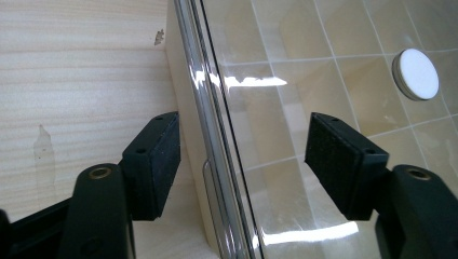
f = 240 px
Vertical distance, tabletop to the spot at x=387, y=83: 0.043 meters
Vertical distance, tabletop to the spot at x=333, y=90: 0.037 meters
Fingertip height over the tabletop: 0.071 meters
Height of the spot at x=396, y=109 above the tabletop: 0.041 meters
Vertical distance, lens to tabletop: 0.171 meters
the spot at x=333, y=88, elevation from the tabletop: 0.037 meters
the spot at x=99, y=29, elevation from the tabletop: 0.000 meters
